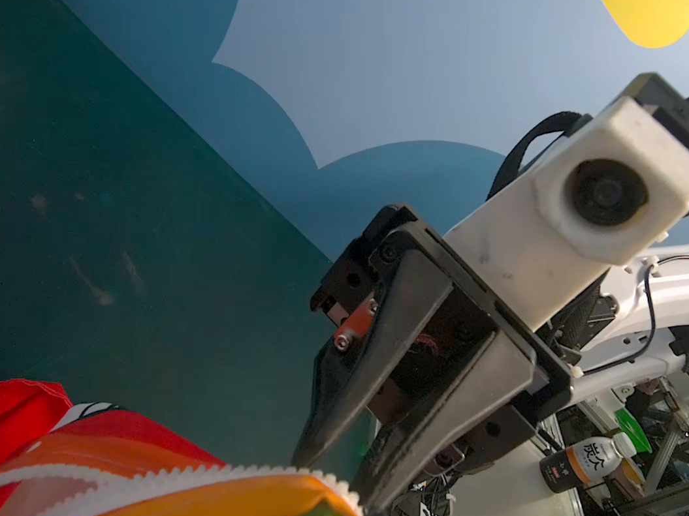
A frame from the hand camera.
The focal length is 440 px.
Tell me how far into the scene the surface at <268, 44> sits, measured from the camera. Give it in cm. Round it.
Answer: 64 centimetres
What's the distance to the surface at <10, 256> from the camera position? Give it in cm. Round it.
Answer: 37 centimetres
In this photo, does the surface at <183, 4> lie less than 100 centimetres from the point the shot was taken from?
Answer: yes
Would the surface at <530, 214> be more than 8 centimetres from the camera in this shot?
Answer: yes
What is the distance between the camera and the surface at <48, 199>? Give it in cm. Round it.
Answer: 42 centimetres
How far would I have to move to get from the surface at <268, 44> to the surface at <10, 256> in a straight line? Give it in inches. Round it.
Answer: 17 inches
